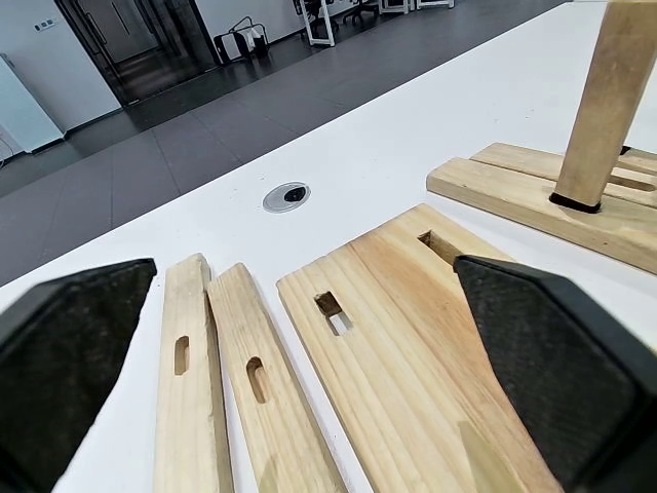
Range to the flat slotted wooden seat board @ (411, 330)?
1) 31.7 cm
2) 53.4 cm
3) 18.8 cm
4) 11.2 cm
3)
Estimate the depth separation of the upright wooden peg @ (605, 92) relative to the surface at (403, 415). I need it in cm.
2.5 cm
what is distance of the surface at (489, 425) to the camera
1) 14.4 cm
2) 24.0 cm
1)
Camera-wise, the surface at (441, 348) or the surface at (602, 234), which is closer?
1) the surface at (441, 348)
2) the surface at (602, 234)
1)
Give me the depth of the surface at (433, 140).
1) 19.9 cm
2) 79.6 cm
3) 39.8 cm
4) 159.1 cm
3)
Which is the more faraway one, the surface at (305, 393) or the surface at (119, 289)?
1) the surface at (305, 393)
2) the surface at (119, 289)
1)
